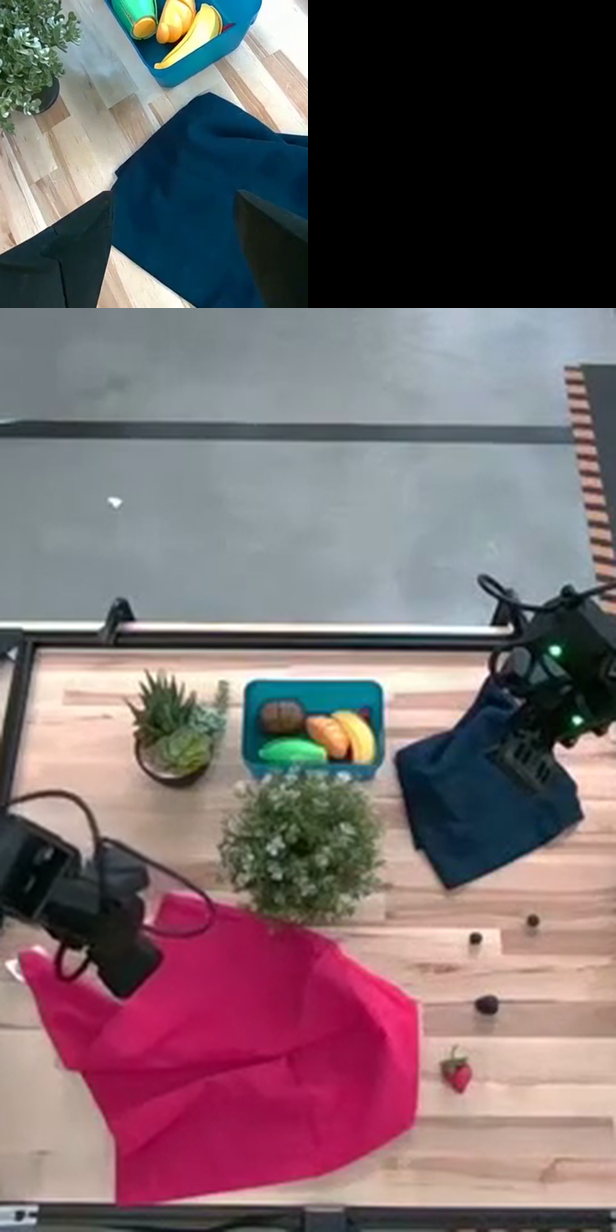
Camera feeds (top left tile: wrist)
Question: If the gripper moves 10 centimeters in the direction it points, is it still short of the navy cloth at (205, 188), or not?
Answer: Yes

Question: Quick one: is the navy cloth at (205, 188) leftward of the tool tip?
Answer: No

